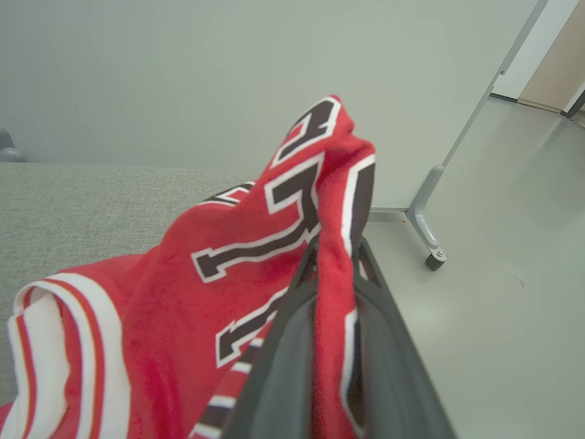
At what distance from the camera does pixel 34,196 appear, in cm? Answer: 27.4 cm
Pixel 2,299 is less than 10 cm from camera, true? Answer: no
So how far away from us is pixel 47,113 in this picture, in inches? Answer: 21.2 in
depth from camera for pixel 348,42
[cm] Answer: 54.4 cm
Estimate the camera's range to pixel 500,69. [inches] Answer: 24.8 in
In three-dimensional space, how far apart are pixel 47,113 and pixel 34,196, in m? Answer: 0.365 m
